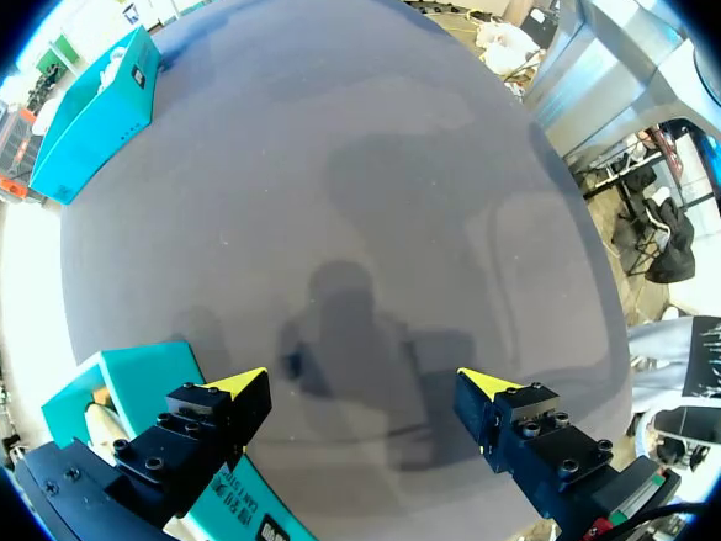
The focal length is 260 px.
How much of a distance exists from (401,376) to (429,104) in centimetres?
37.8

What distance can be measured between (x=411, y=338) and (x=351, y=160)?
22.3 centimetres

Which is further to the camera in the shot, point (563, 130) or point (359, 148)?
point (563, 130)

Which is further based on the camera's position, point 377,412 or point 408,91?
point 408,91

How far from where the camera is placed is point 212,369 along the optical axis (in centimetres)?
25.8

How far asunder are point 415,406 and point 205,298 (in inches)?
10.87

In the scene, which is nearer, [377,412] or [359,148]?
[377,412]

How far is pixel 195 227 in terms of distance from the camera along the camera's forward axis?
0.283 metres

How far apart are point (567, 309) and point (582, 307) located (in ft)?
0.131

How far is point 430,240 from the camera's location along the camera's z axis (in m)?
0.293

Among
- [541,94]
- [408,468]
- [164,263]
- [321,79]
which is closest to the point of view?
[408,468]

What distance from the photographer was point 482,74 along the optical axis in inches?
13.79

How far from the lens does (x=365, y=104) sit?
0.321 m

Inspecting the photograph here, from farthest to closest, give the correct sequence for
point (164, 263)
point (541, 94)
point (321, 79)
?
1. point (541, 94)
2. point (321, 79)
3. point (164, 263)

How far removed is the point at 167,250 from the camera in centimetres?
27.7

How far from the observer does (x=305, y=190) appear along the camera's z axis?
0.971 feet

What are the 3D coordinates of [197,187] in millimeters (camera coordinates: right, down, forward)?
(-221, -113, 292)

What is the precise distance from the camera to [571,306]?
29.0cm

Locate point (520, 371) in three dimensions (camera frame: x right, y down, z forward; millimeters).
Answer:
(208, 131, 274)

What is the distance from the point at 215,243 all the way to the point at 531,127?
529 mm

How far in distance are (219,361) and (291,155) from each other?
0.267 metres

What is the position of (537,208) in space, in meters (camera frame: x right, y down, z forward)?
(0.258, -0.091, 0.310)

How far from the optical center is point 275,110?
31.5 cm
